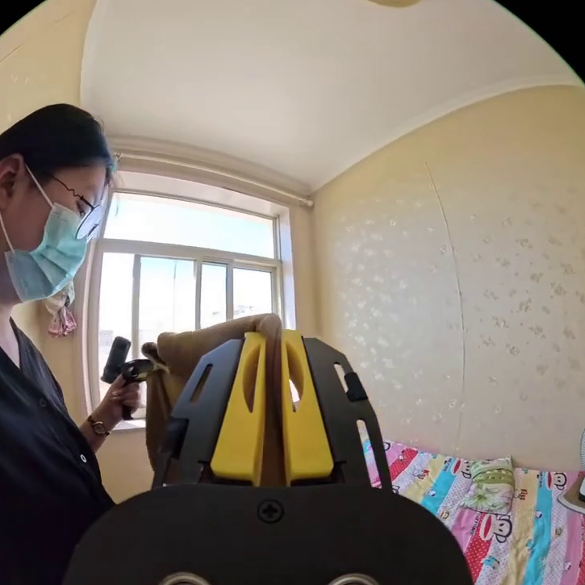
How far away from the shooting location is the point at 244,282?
2105 millimetres

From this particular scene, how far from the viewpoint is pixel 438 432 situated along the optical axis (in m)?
1.09

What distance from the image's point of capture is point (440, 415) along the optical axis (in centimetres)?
112.4

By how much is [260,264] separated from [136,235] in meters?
1.16

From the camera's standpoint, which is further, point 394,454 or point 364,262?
point 364,262

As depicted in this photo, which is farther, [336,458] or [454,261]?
[454,261]

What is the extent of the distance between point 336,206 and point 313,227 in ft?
1.17

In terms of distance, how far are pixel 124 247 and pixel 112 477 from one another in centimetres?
168.9

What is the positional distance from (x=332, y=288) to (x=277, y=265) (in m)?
0.59

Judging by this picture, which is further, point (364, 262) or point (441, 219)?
point (364, 262)

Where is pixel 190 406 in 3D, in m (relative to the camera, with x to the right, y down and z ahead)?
(-0.036, 0.039, 0.066)

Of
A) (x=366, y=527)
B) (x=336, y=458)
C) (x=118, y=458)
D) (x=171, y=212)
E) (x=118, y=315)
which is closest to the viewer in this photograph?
(x=366, y=527)

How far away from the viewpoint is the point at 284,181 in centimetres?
221.5

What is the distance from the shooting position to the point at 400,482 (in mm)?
843

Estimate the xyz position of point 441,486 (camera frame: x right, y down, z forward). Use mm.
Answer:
(819, 925, 717)

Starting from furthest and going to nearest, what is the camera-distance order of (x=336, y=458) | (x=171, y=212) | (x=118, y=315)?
(x=171, y=212) → (x=118, y=315) → (x=336, y=458)

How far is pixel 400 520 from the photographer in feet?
0.10

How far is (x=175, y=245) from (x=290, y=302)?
1150 millimetres

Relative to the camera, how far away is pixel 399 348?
4.863 ft

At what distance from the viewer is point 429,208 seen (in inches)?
54.76

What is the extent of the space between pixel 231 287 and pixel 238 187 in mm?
923

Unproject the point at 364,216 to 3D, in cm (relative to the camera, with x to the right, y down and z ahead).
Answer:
(61.8, -66.2, 186.9)

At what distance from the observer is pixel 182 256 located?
5.662 feet
